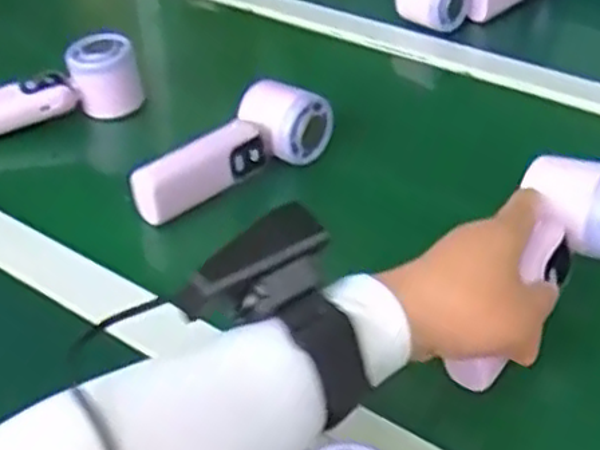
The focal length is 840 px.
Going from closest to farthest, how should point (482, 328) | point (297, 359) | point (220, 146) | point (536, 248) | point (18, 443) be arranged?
point (18, 443) < point (297, 359) < point (482, 328) < point (536, 248) < point (220, 146)

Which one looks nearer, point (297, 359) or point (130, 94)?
point (297, 359)

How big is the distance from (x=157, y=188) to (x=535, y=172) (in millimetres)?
258

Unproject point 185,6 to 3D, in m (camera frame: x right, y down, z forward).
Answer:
(-0.142, -0.271, 1.044)

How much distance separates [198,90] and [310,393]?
82.9 cm

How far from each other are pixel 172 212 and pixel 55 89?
190 mm

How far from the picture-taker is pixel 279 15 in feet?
2.91

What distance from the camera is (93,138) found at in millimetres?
762

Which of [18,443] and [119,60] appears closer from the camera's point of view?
[18,443]

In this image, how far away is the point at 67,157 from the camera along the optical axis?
75.5cm

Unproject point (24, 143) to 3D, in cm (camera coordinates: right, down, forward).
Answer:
(-23.6, -6.9, 72.6)

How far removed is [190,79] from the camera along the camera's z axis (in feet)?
3.69

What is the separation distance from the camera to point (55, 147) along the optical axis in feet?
2.43

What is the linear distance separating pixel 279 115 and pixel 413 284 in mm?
282

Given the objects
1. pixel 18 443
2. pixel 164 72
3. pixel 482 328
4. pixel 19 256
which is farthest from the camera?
pixel 164 72

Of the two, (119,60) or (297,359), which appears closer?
(297,359)

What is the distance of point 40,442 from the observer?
30.0 centimetres

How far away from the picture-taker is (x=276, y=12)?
89.3cm

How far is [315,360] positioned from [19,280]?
41.9 centimetres

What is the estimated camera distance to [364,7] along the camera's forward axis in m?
1.05

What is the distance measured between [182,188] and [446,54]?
0.35 m

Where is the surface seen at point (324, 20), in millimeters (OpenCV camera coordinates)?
(26, -216, 889)

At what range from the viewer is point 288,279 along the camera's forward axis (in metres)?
0.37
